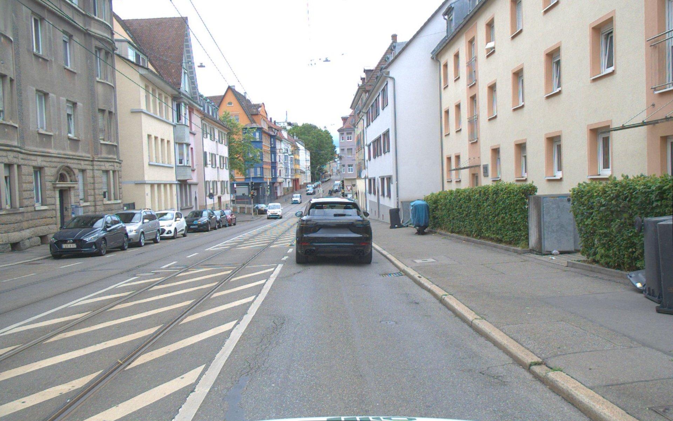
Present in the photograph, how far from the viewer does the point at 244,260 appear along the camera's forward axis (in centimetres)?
1635

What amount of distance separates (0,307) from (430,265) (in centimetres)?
850

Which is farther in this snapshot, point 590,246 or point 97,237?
point 97,237

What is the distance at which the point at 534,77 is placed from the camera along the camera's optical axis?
19728 mm

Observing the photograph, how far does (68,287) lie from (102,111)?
22085mm

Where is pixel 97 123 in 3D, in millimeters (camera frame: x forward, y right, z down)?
(31028, -13377, -4365)

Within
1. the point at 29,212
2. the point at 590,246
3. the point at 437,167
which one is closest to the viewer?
the point at 590,246

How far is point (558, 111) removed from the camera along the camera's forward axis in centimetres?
1794

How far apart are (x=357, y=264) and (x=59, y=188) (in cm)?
1781

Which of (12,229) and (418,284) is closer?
(418,284)

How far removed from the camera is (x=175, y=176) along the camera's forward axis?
46.1m

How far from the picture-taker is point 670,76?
12493mm

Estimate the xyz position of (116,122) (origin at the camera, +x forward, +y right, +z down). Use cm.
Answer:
(3380, -1348, -482)

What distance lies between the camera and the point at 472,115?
28.1 metres

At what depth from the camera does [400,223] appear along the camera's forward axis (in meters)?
31.1

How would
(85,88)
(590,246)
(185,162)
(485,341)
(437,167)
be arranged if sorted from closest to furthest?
(485,341), (590,246), (85,88), (437,167), (185,162)

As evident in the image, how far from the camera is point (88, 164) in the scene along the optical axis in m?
29.9

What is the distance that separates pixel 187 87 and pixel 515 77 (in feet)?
123

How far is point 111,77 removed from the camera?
1289 inches

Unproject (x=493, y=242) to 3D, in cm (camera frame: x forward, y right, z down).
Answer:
(1599, 427, 96)

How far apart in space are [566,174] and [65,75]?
23.4 meters

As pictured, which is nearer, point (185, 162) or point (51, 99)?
point (51, 99)

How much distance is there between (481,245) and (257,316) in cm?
1029
